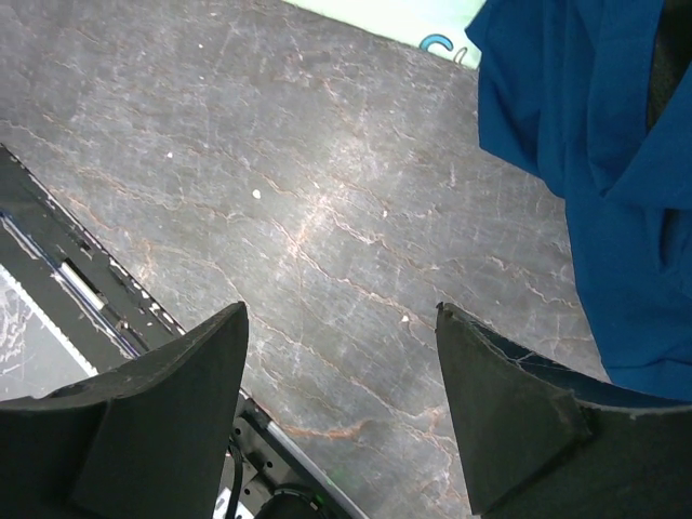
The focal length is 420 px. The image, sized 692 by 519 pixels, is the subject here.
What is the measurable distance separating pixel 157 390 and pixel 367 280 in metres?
0.254

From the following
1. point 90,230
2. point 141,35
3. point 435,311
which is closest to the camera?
point 435,311

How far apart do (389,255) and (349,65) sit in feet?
0.473

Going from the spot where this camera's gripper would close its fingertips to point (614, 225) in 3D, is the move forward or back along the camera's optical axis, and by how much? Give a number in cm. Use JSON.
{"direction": "forward", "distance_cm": 7.7}

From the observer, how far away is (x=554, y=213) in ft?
0.896

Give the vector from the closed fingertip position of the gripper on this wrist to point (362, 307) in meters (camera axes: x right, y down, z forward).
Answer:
(0.015, 0.019, 0.179)

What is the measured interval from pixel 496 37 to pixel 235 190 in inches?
8.93

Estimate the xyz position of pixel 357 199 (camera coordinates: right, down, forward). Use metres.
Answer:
(0.009, -0.047, 0.321)

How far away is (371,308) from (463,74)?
0.179 metres

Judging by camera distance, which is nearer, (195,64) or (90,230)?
(195,64)

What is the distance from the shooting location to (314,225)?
0.336 m

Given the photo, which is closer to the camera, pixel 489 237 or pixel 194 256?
pixel 489 237

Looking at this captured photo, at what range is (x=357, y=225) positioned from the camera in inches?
12.71

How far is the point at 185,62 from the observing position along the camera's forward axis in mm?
363

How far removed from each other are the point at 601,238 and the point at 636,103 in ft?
0.251

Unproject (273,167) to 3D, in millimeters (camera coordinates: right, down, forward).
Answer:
(-59, -77, 344)

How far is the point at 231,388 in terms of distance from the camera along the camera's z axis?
0.413ft

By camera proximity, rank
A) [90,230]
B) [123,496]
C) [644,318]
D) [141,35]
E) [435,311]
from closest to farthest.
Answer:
[123,496] → [644,318] → [435,311] → [141,35] → [90,230]

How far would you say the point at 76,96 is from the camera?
41.5 cm

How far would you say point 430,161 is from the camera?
0.977 feet

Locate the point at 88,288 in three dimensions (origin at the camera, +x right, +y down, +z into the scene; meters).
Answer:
(-0.269, 0.028, 0.437)

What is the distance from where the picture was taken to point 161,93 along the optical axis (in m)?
0.376

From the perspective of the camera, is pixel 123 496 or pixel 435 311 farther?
pixel 435 311

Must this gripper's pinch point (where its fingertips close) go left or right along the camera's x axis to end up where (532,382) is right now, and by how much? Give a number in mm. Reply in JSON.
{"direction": "right", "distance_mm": 37}

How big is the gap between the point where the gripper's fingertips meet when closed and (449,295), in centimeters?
17.2

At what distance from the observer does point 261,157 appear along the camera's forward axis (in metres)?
0.347

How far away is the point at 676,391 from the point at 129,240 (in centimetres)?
44.6
